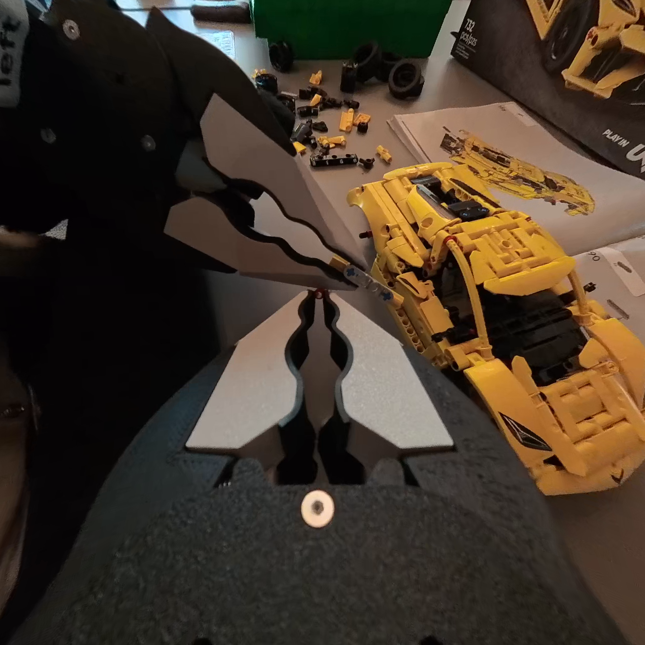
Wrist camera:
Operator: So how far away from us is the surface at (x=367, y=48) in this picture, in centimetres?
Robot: Roughly 38.0 centimetres.
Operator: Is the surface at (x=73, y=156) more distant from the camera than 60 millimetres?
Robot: yes
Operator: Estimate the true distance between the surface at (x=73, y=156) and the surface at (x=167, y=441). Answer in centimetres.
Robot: That's roughly 13.6 centimetres.
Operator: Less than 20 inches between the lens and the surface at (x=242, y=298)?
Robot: yes
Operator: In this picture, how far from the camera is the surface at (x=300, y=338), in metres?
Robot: About 0.102 metres.
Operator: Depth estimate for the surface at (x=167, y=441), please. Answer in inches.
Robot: I'd say 2.6 inches.
